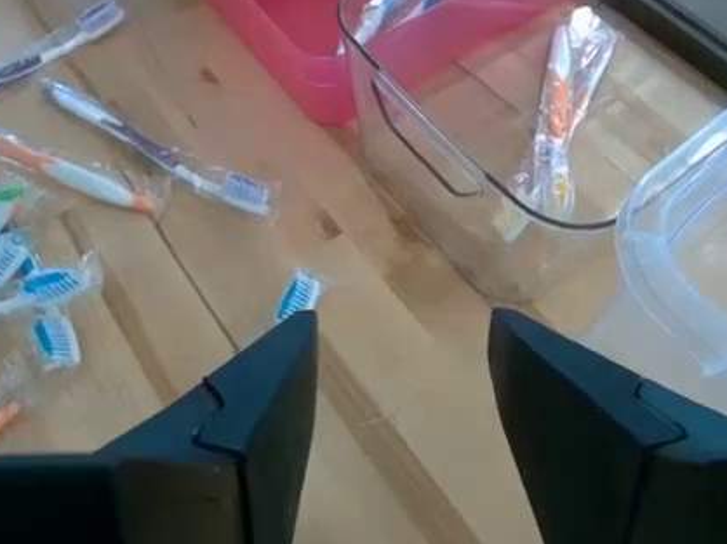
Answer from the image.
Operator: If you flipped this picture across its vertical axis, on which side of the handle at <386, 91> would the blue-bristled toothbrush at <54, 287> be: left or right?
Robot: Right
Operator: If I want to set a napkin beside the handle at <386, 91> on the side away from the blue-bristled toothbrush at <54, 287>, which side of the handle at <386, 91> is that in the image, left or right?
Robot: Right
Operator: If the screen darkens row by row starting at the bottom, which of the handle at <386, 91> or the blue-bristled toothbrush at <54, 287> goes dark first?
Robot: The blue-bristled toothbrush
